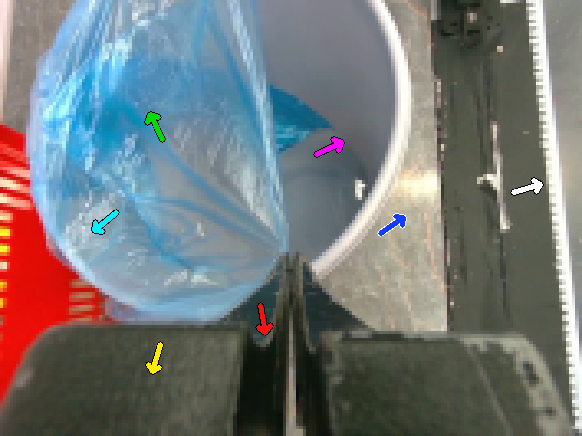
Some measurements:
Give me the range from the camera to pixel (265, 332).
7.4 centimeters
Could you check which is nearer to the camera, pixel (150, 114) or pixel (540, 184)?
Pixel (150, 114)
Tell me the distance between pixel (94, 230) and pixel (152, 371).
21.5 centimeters
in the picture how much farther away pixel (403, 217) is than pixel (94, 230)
22.5 centimeters
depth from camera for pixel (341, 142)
46.9 centimeters
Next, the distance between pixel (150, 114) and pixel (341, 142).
29.5 centimeters
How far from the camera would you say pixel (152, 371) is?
3.1 centimeters
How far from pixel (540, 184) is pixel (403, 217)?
15.8 centimeters
